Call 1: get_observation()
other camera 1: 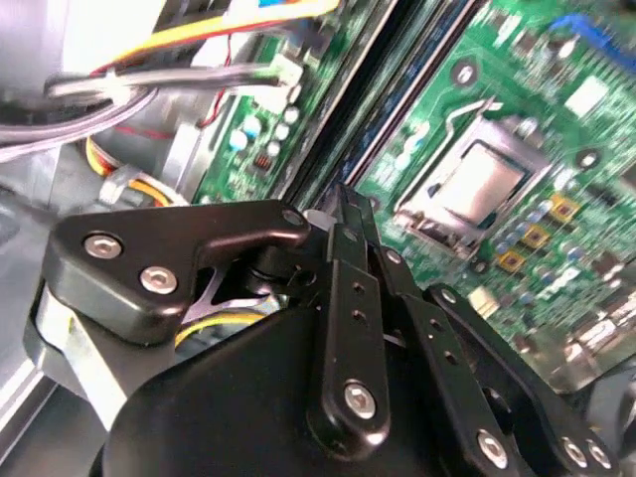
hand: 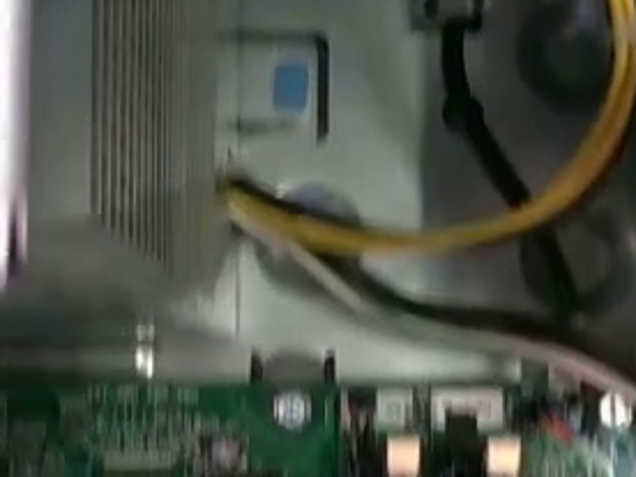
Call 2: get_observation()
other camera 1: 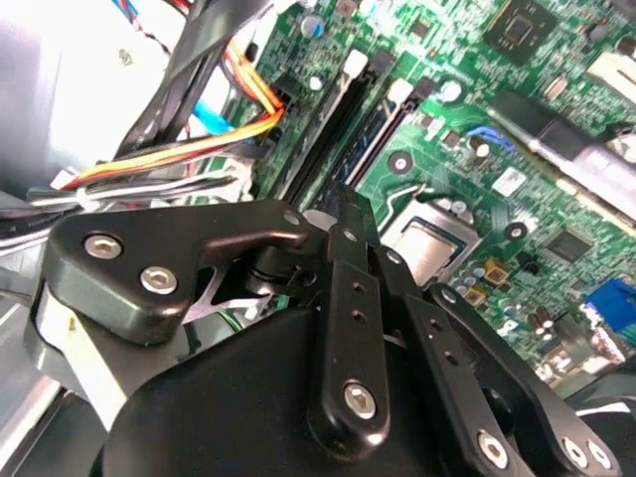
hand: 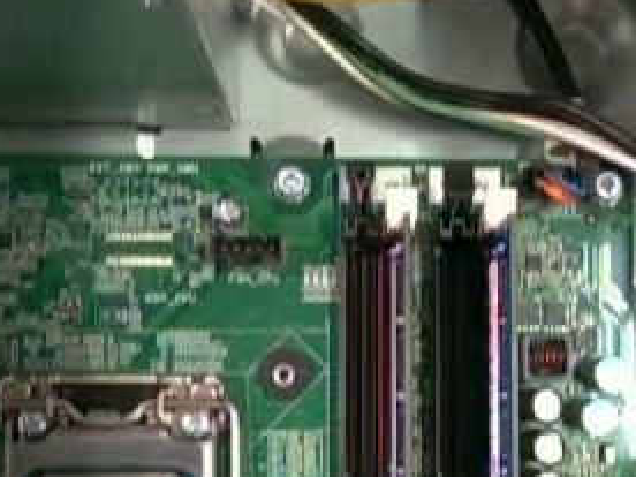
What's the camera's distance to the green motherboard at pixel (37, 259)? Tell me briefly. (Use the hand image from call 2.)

20.9cm or so.

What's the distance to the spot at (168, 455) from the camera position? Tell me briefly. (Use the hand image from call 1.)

About 20.2cm.

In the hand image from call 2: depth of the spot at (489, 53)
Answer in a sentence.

It's 22.6cm away.

